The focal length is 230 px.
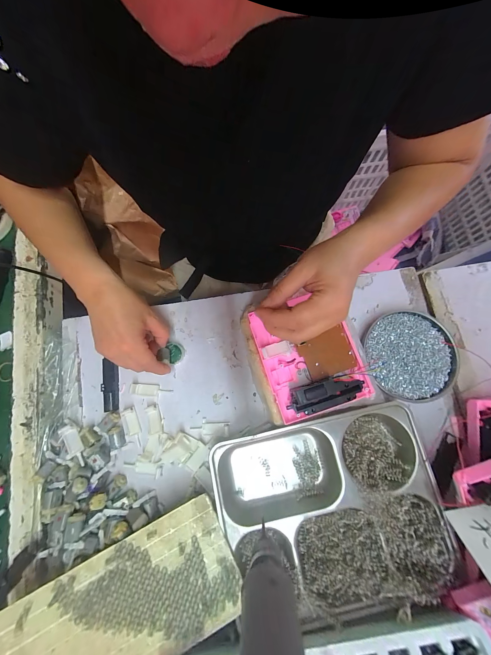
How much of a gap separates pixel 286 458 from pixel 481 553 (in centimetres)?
21.0

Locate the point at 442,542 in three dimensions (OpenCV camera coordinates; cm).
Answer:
(24.2, 26.3, 28.2)

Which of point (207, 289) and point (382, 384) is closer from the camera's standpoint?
point (382, 384)

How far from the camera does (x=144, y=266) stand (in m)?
0.94

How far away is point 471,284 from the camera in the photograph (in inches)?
15.03

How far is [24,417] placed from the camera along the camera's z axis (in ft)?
1.11

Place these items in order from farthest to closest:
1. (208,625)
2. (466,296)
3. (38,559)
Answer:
1. (466,296)
2. (38,559)
3. (208,625)

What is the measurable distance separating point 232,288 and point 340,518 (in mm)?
398

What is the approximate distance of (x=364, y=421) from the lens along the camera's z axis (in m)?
0.33

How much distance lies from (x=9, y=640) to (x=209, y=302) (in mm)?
447

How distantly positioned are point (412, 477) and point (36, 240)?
1.902ft

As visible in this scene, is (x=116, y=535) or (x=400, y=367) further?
(x=400, y=367)

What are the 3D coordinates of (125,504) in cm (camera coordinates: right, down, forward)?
(-16.5, 24.1, 31.5)

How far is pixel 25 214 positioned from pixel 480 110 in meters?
0.51

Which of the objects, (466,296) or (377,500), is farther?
(466,296)

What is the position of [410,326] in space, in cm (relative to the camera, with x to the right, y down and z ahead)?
(25.1, -0.2, 34.9)

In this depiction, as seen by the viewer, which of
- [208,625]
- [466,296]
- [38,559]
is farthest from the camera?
[466,296]

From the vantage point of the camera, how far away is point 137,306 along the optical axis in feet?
0.95

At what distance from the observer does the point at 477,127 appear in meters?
0.26

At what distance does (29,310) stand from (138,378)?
0.684 feet

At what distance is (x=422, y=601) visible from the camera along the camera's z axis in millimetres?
257

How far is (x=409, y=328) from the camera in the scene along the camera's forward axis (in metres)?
0.35

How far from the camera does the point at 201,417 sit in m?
0.35
